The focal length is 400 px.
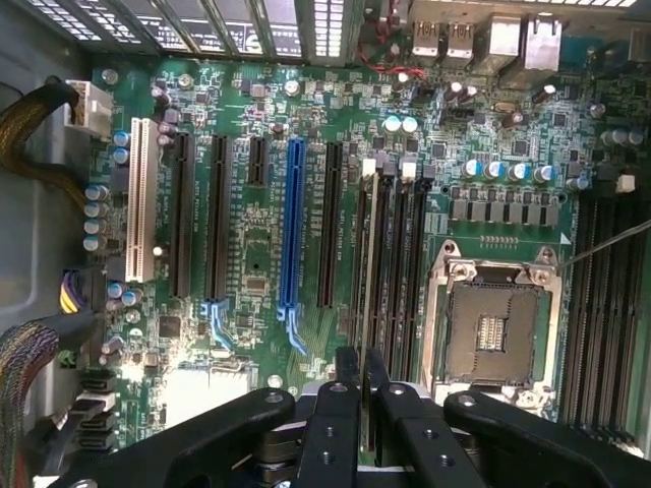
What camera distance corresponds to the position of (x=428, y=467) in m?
0.07

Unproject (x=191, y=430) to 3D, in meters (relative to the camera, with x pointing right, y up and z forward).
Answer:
(-0.029, -0.040, 0.087)

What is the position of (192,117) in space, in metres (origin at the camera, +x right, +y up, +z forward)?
(-0.072, 0.072, 0.218)

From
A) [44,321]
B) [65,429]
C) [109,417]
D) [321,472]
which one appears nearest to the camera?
[321,472]

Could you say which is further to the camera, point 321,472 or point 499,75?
point 499,75

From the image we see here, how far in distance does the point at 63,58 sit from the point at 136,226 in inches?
3.67

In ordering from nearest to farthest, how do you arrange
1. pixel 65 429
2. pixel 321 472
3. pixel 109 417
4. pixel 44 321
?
pixel 321 472 < pixel 44 321 < pixel 65 429 < pixel 109 417

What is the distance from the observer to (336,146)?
211mm

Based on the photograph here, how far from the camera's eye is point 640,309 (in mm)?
226

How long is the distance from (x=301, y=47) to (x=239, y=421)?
0.578 feet

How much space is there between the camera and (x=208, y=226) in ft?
0.70

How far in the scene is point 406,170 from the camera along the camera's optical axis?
0.20 metres

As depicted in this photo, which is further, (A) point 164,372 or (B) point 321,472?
(A) point 164,372

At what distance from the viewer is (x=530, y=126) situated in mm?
221

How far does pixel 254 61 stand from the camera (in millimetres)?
217

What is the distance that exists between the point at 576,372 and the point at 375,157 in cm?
16.8

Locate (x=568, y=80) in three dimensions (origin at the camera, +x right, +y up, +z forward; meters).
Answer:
(0.135, 0.093, 0.220)

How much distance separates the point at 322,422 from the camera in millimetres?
92

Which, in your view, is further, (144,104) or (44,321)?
(144,104)

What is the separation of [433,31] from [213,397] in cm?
22.6

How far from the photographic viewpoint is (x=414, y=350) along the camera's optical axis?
226 millimetres

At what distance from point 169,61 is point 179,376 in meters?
0.17

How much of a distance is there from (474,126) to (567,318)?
0.12 m
